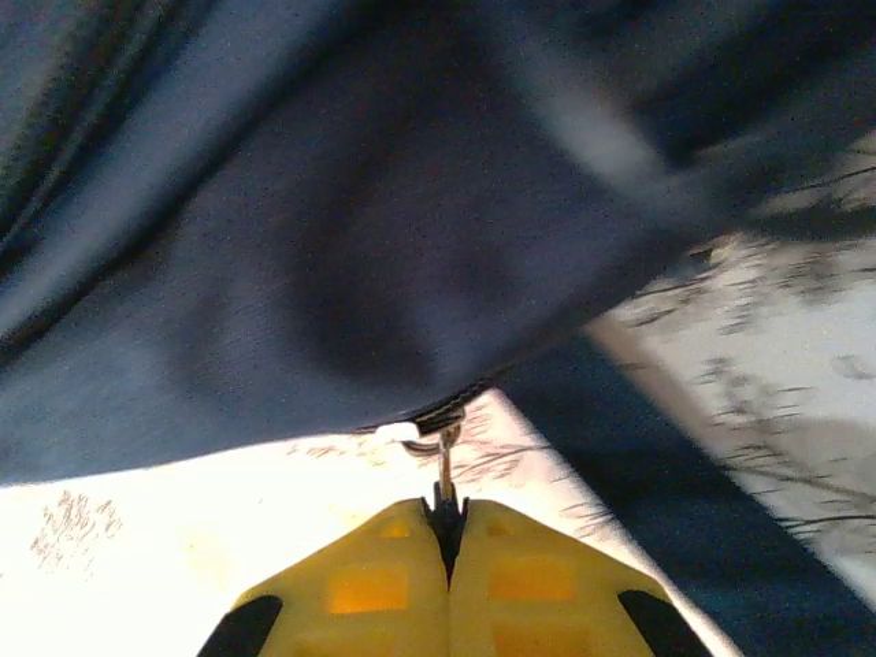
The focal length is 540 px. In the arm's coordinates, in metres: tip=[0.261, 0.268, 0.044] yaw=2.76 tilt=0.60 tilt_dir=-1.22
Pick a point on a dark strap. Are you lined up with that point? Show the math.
Dark strap: pixel (776, 601)
Going straight down, the gripper lands at: (504, 481)
Error right in the picture ≈ 0.055 m
Error up in the picture ≈ -0.018 m
Picture right, in the arm's axes = (cos(yaw), sin(yaw)) = (cos(2.76), sin(2.76)) = (-0.928, 0.372)
Picture up, in the arm's axes = (-sin(yaw), cos(yaw)) = (-0.372, -0.928)
Move = error right · picture right + error up · picture up = 0.055 · (-0.928, 0.372) + (-0.018) · (-0.372, -0.928) = (-0.044, 0.037) m
Target = tip + move = (0.261, 0.268) + (-0.044, 0.037) = (0.217, 0.305) m
Distance to move = √((-0.044)² + 0.037²) = 0.057 m
Lined up (within 0.02 m)? 0.057 ≥ 0.02, so no
